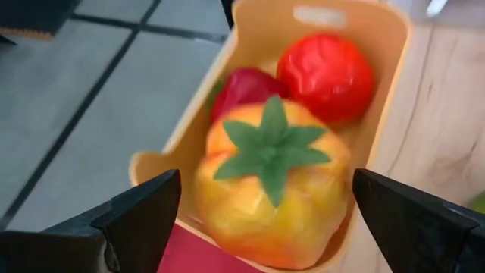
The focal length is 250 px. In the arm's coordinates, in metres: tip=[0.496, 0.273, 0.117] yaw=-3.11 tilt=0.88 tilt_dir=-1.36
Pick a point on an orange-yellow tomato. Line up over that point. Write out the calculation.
Orange-yellow tomato: at (278, 236)
Where the gripper would land: (267, 182)
Gap right in the image ≈ 0.003 m
Gap up in the image ≈ -0.023 m
Image right, in the arm's axes = (cos(yaw), sin(yaw)) = (cos(-3.11), sin(-3.11)) = (-1.000, -0.032)
Image up, in the arm's axes = (-sin(yaw), cos(yaw)) = (0.032, -1.000)
Move = gap right × image right + gap up × image up = 0.003 × (-1.000, -0.032) + (-0.023) × (0.032, -1.000) = (-0.004, 0.023) m
Target = tip + move = (0.496, 0.273) + (-0.004, 0.023) = (0.492, 0.296) m
Distance to move = √((-0.004)² + 0.023²) = 0.023 m
Lined up before the move (within 0.02 m)? 0.023 ≥ 0.02, so no
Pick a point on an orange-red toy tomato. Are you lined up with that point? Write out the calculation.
Orange-red toy tomato: at (323, 67)
Where the gripper would land: (267, 182)
Gap right in the image ≈ 0.043 m
Gap up in the image ≈ 0.101 m
Image right, in the arm's axes = (cos(yaw), sin(yaw)) = (cos(-3.11), sin(-3.11)) = (-1.000, -0.032)
Image up, in the arm's axes = (-sin(yaw), cos(yaw)) = (0.032, -1.000)
Move = gap right × image right + gap up × image up = 0.043 × (-1.000, -0.032) + 0.101 × (0.032, -1.000) = (-0.040, -0.102) m
Target = tip + move = (0.496, 0.273) + (-0.040, -0.102) = (0.456, 0.171) m
Distance to move = √((-0.040)² + (-0.102)²) = 0.110 m
Lined up (within 0.02 m)? 0.110 ≥ 0.02, so no
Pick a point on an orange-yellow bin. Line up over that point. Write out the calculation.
Orange-yellow bin: at (273, 21)
Where the gripper would land: (267, 182)
Gap right in the image ≈ 0.009 m
Gap up in the image ≈ 0.177 m
Image right, in the arm's axes = (cos(yaw), sin(yaw)) = (cos(-3.11), sin(-3.11)) = (-1.000, -0.032)
Image up, in the arm's axes = (-sin(yaw), cos(yaw)) = (0.032, -1.000)
Move = gap right × image right + gap up × image up = 0.009 × (-1.000, -0.032) + 0.177 × (0.032, -1.000) = (-0.003, -0.177) m
Target = tip + move = (0.496, 0.273) + (-0.003, -0.177) = (0.493, 0.096) m
Distance to move = √((-0.003)² + (-0.177)²) = 0.177 m
Lined up before the move (within 0.02 m)? 0.177 ≥ 0.02, so no
